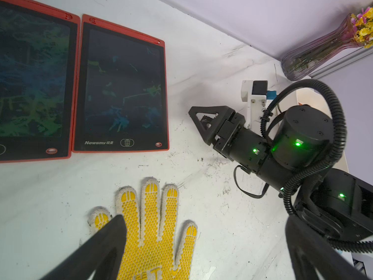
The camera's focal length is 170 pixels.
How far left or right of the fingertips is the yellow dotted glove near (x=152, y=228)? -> left by 9.0 centimeters
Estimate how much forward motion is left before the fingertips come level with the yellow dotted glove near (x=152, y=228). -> 10.6 centimeters
